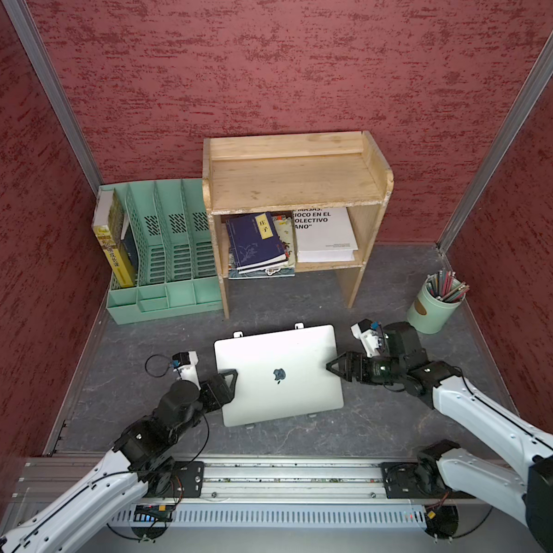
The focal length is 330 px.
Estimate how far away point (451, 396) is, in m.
0.563
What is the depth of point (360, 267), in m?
0.906
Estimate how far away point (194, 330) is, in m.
1.009
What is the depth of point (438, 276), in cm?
93.8
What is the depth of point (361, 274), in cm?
92.6
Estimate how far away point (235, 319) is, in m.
1.030
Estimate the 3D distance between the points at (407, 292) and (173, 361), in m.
0.774
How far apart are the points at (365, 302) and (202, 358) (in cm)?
53.3
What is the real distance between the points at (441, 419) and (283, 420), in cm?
40.4
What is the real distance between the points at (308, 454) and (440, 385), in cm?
37.7
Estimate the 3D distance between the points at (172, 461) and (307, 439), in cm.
32.5
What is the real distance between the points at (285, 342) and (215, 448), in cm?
30.3
